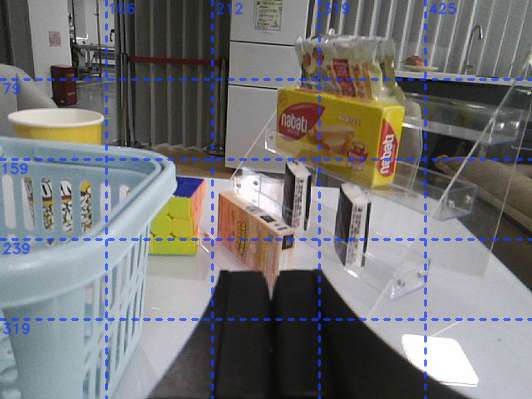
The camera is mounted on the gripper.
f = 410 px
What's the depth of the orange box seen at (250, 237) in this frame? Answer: 531 mm
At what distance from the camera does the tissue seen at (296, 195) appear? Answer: 499 mm
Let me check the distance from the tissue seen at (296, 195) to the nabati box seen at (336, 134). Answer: 90 mm
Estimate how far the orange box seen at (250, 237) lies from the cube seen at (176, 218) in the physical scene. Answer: 110 mm
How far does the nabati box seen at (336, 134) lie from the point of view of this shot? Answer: 503 mm
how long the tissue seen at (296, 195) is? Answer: 82 mm
